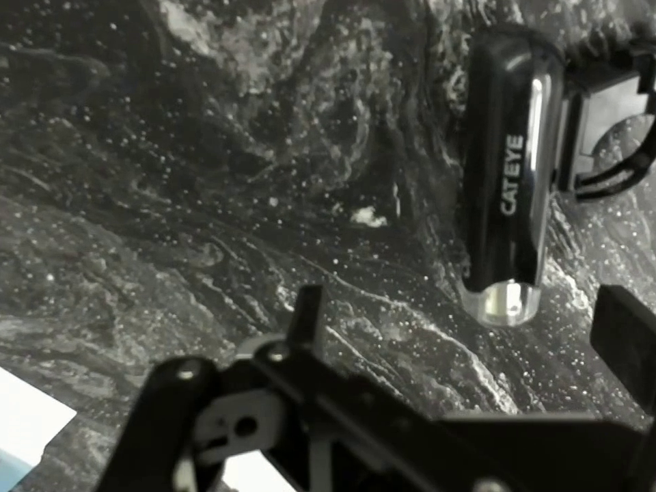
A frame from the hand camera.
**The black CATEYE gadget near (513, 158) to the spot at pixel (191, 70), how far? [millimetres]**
about 102 millimetres

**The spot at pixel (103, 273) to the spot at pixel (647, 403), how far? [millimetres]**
about 195 millimetres

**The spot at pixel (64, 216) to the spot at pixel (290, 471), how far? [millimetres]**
about 140 millimetres

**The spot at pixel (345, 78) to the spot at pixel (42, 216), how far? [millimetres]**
about 129 millimetres

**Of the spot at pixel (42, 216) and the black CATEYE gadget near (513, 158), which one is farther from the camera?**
the spot at pixel (42, 216)

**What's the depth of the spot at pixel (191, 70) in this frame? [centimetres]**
about 16.0 centimetres

